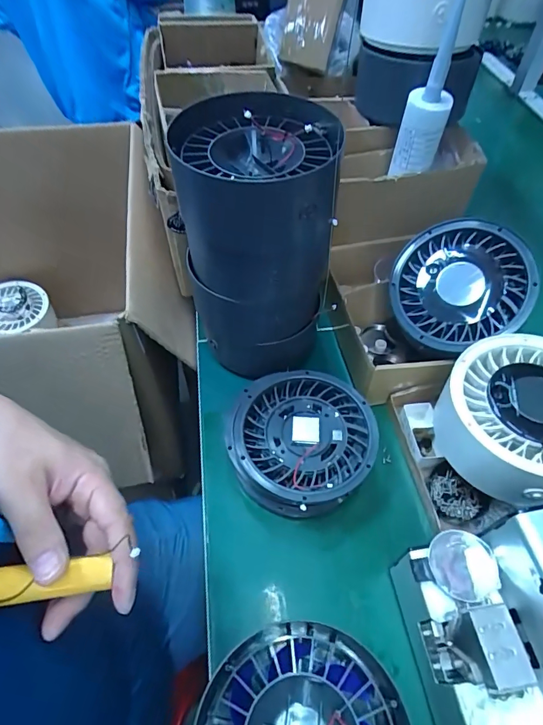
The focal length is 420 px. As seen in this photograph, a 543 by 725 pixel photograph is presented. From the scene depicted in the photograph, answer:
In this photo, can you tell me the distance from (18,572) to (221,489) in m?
0.203

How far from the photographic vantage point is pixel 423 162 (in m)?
0.489

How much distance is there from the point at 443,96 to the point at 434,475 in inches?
15.20

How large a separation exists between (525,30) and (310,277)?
4.216 feet

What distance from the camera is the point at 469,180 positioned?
52.1 centimetres

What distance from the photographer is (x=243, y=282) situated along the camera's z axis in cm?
37.6

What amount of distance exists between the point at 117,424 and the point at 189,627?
259mm

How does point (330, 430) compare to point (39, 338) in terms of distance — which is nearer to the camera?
point (330, 430)

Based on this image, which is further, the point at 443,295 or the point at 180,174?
the point at 443,295

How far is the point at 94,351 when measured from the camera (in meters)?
0.467

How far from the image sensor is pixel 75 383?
0.488m

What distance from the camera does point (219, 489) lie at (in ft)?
1.428

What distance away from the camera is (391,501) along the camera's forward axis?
419mm

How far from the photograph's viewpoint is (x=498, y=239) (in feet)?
1.401

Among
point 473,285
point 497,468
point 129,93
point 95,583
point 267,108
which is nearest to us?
point 95,583

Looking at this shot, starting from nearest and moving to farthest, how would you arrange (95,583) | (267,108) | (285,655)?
(95,583) → (285,655) → (267,108)

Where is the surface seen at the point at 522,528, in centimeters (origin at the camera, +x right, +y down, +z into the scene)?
(16.5, 10.9, 27.8)

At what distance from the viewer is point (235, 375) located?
51.1 centimetres

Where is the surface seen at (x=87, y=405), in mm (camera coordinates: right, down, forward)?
(-217, 51, 500)

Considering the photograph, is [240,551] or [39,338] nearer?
[240,551]

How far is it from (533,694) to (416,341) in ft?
0.971

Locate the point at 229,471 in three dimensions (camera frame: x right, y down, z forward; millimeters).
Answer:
(-44, 114, 441)

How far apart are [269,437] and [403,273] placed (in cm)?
23.1
